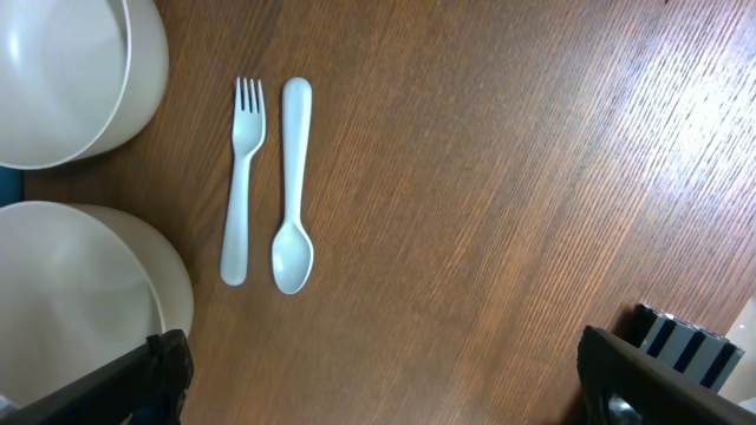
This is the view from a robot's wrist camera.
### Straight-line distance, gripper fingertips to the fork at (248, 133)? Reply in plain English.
It's 23.6 cm.

